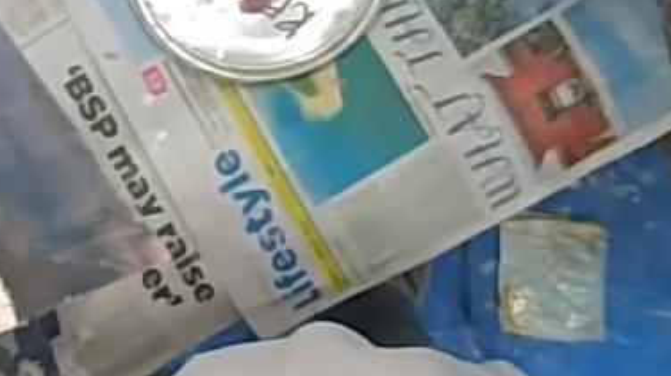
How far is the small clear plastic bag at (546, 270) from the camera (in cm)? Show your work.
Edge pixels: (552, 214), (552, 342)
True size ≈ 18.0 cm
Size in pixels = 342 - 214 = 128 px
Focal length ≈ 1000 px
Depth = focal length × true size / size in pixels = 1000 × 18.0 / 128 = 140.6 cm
